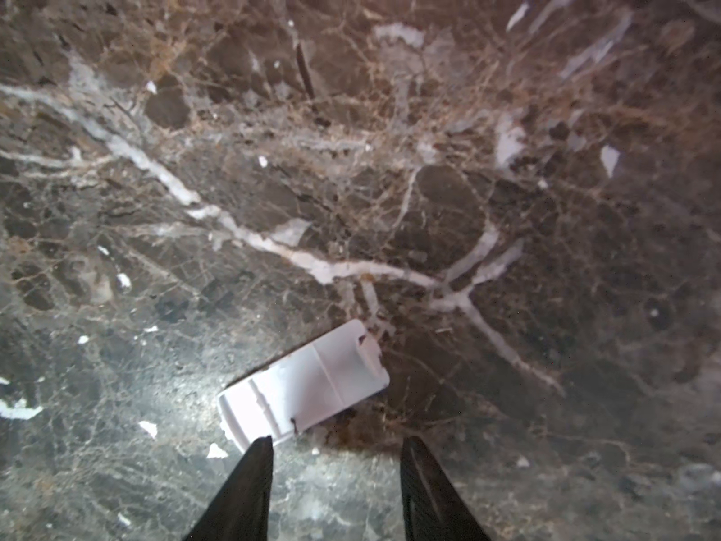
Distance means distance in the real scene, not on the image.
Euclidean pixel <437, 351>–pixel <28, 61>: 17.5 cm
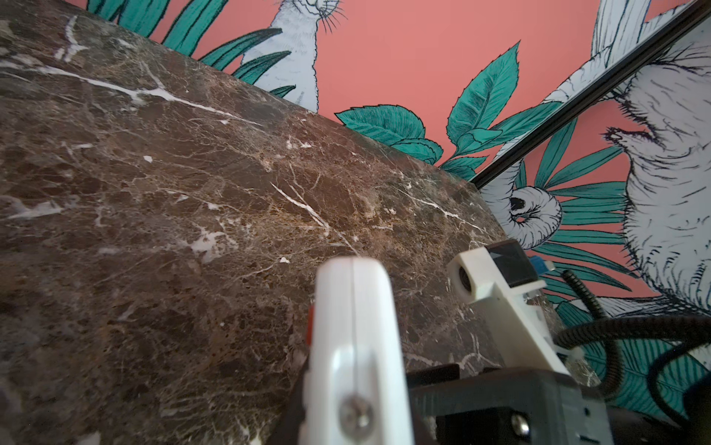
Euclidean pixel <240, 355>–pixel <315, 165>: 22.5 cm
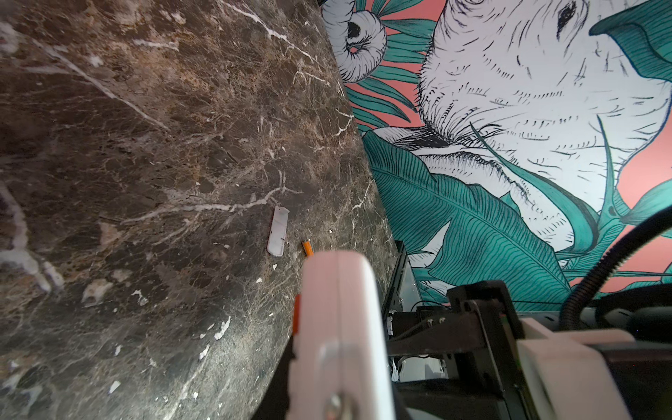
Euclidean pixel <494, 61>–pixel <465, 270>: 54.5 cm
